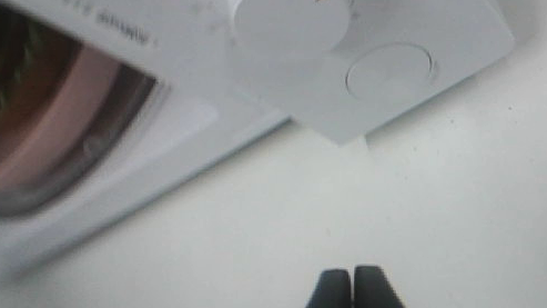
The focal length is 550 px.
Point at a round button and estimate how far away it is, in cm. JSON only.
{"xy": [391, 70], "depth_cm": 22.5}
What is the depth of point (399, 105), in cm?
24.7
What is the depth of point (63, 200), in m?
0.333
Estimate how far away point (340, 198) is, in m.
0.270
